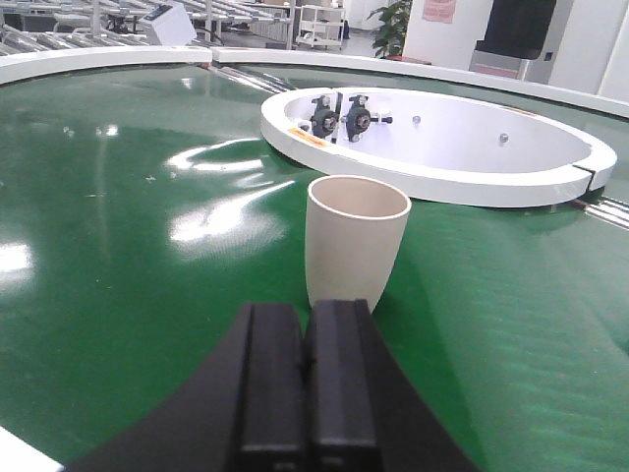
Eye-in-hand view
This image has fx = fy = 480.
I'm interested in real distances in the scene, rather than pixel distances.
Query: How far is it from the spot at pixel column 347, row 129 over to the spot at pixel column 60, row 222?
Result: It's about 725 mm.
Query: How far is it from the spot at pixel column 519, row 367 over to the spot at pixel column 406, row 337?
Result: It's about 82 mm.
Query: How far is it from the spot at pixel column 175, row 416 over to the spot at pixel column 205, row 238?
Result: It's about 406 mm.
Query: Find which of the spot at pixel column 175, row 416 and the spot at pixel column 406, row 337 lies farther from the camera.
Result: The spot at pixel column 406, row 337 is the more distant one.
Query: Report the depth value at the spot at pixel column 60, row 222.
Result: The spot at pixel column 60, row 222 sits about 470 mm away.
